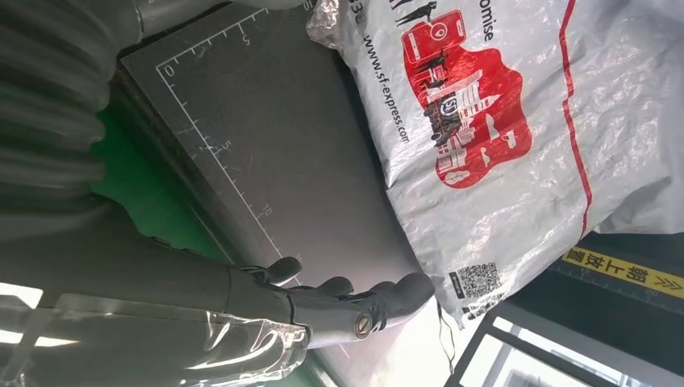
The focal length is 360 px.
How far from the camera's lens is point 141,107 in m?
0.112

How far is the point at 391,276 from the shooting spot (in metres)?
0.211

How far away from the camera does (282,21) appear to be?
0.130 metres

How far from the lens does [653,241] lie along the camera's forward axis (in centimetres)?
21.4

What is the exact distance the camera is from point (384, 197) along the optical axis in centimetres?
18.8

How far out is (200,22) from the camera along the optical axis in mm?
113
